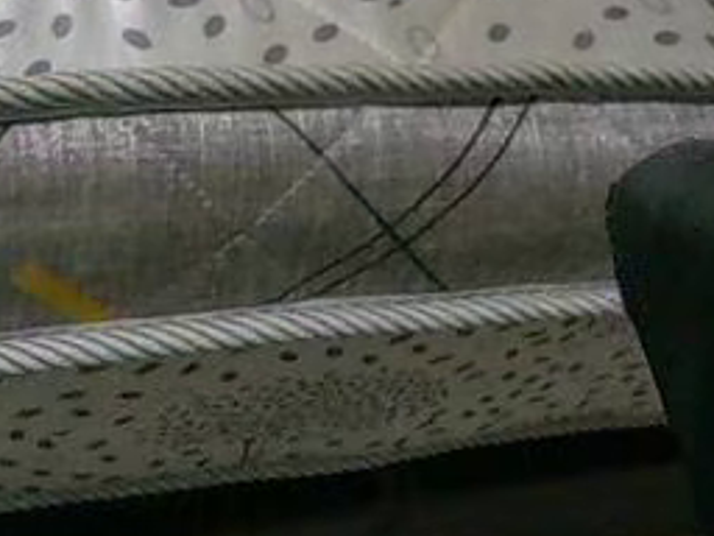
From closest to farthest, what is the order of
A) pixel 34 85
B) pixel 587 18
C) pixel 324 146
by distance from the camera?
pixel 34 85 < pixel 324 146 < pixel 587 18

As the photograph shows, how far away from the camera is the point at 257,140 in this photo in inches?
11.72

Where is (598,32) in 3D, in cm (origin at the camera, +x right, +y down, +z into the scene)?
(7.3, -7.2, 35.5)

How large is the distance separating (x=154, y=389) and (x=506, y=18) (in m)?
0.153

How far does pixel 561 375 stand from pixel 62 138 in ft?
0.713

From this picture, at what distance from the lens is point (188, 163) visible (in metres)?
0.291

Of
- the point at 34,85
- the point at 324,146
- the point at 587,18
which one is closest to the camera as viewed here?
the point at 34,85

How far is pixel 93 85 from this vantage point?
0.277 meters

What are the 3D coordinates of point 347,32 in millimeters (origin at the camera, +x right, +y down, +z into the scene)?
(-3, -67, 320)

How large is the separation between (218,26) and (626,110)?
125 millimetres

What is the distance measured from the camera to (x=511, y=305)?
0.364 m

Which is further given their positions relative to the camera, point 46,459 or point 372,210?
point 46,459

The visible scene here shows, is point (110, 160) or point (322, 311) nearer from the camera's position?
point (110, 160)

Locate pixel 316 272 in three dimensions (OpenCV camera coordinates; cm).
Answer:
(-1.2, 0.1, 32.7)

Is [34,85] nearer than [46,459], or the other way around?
[34,85]

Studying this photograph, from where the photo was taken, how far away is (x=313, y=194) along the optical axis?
1.019 feet

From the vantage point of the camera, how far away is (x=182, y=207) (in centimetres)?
29.6

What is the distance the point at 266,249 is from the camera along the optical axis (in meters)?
0.315

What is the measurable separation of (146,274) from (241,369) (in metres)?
0.054

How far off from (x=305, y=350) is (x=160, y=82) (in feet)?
0.325

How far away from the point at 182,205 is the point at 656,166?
0.204 m

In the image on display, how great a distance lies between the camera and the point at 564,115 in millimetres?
338

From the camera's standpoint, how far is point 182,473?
16.45 inches
